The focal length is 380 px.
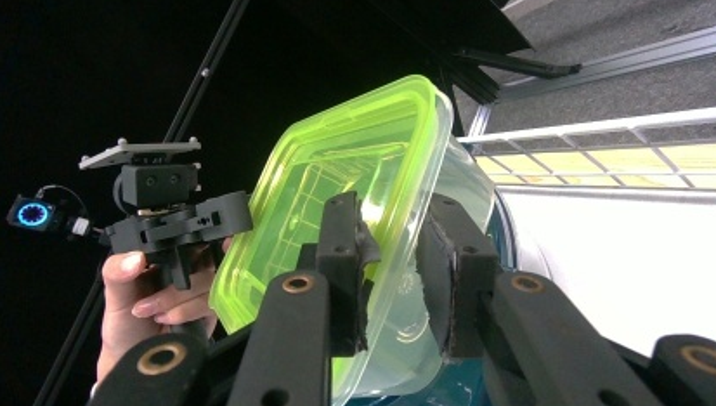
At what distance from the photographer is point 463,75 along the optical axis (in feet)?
4.68

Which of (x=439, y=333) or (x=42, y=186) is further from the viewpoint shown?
(x=42, y=186)

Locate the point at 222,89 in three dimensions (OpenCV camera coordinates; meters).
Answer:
(-0.390, -0.328, 1.084)

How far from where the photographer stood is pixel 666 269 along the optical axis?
303mm

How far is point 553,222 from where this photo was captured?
0.40m

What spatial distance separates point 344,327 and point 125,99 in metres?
1.10

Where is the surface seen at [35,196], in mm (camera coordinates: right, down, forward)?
(-762, -14, 884)

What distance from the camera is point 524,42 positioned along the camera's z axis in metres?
1.29

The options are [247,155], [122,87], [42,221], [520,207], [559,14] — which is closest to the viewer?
[520,207]

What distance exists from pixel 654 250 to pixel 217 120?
3.446ft

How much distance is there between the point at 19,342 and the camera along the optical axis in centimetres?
92.4

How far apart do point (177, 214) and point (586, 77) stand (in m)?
1.61

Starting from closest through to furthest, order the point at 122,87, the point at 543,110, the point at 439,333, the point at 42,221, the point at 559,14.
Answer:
the point at 439,333 → the point at 42,221 → the point at 122,87 → the point at 543,110 → the point at 559,14

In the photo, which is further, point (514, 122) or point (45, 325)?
point (514, 122)

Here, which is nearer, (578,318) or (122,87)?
(578,318)

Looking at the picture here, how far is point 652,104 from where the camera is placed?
1.19m

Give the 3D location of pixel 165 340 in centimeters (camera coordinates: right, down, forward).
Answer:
(-3.1, 2.2, 6.0)

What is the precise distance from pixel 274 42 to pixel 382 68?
389 mm

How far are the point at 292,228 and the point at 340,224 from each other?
0.497 ft

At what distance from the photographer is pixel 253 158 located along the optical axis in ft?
3.82

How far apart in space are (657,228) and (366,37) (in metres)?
1.16

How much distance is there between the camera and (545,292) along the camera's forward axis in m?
0.07

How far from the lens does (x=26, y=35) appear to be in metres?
0.85
